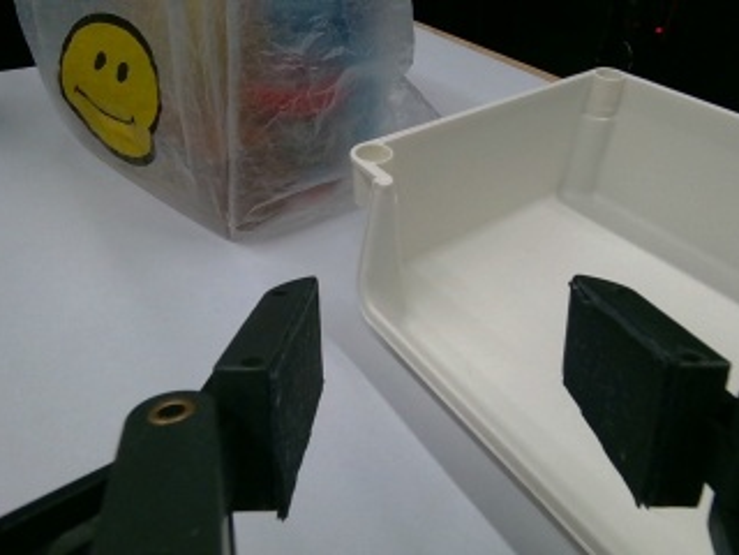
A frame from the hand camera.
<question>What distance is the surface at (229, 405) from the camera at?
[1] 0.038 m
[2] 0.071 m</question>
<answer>2</answer>
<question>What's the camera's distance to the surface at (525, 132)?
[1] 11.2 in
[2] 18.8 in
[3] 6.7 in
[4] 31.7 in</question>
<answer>1</answer>
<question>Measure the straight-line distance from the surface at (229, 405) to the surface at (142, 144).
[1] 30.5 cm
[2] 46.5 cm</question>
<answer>1</answer>
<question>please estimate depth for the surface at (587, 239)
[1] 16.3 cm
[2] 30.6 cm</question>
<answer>2</answer>
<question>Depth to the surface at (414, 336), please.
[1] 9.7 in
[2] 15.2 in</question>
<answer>1</answer>
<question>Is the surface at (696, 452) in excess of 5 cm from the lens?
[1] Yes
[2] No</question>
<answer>1</answer>
